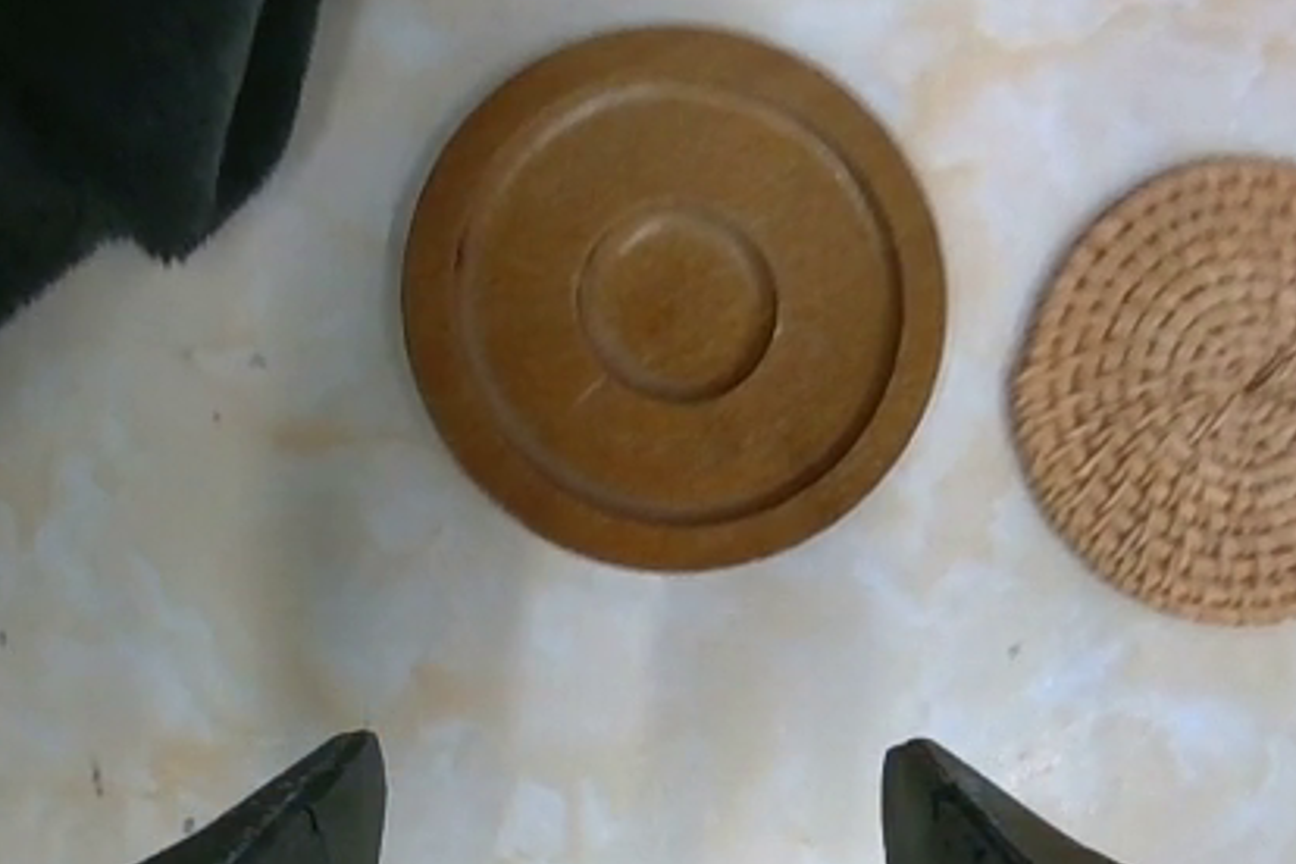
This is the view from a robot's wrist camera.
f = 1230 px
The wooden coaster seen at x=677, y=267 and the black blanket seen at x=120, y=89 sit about 11 cm from each other.
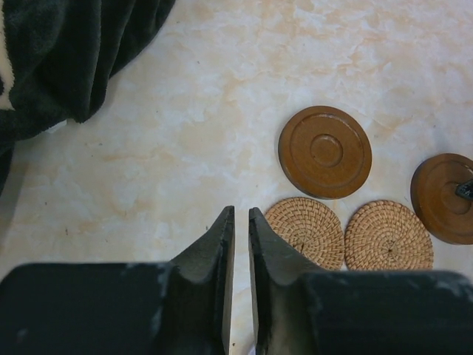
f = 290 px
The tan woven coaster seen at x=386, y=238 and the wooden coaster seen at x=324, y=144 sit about 13 cm from each other.
